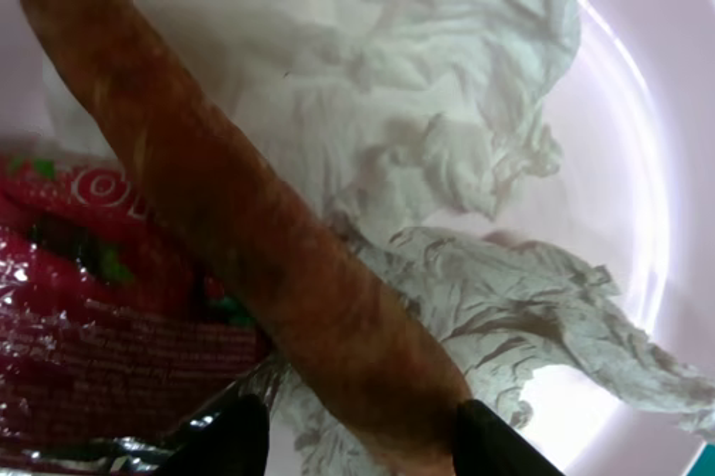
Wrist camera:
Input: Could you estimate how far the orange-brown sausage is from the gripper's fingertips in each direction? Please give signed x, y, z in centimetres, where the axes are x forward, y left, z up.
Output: -0.8, -0.5, 1.2
